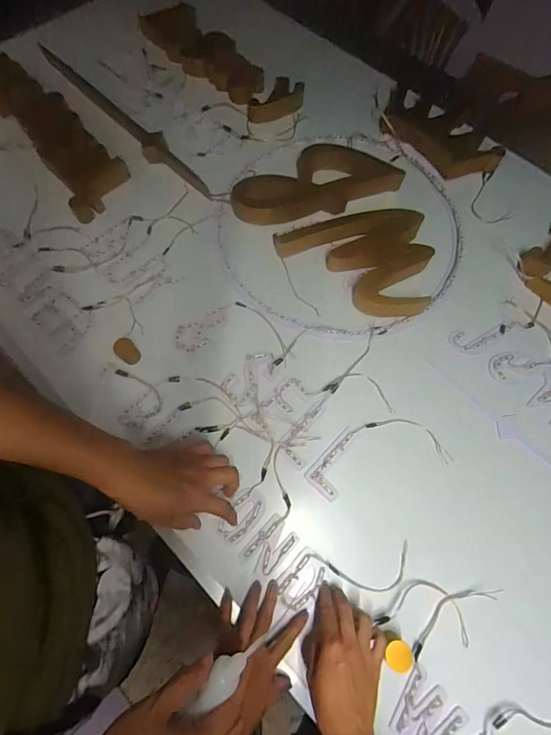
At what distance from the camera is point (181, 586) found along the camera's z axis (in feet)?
3.447

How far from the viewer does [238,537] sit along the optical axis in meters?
0.537

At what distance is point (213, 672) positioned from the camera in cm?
35.3

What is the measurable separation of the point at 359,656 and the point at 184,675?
0.209 meters

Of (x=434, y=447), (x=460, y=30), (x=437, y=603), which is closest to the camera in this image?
(x=437, y=603)

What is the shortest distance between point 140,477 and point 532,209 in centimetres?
87.0

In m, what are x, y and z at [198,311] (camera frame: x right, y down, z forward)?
(-0.139, -0.101, 0.664)

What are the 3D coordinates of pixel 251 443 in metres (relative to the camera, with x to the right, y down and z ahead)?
(-0.037, 0.121, 0.583)

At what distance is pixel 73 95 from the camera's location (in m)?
0.838

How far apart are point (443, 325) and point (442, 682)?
0.532 metres

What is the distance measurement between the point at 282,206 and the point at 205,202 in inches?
6.76

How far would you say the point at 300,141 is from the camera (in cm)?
81.1

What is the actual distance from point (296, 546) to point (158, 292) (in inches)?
19.38

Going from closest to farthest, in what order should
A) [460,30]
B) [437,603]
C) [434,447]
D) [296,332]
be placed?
[437,603] → [434,447] → [296,332] → [460,30]

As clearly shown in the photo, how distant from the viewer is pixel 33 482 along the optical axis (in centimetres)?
41.9

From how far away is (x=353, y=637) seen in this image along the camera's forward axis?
0.447 meters

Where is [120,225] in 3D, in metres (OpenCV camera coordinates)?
(-0.310, -0.285, 0.734)

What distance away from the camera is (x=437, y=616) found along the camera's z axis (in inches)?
20.04

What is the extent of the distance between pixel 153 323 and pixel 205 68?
2.114 feet

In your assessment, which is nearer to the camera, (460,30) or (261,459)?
(261,459)

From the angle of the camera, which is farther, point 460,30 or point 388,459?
point 460,30

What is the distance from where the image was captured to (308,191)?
722 millimetres
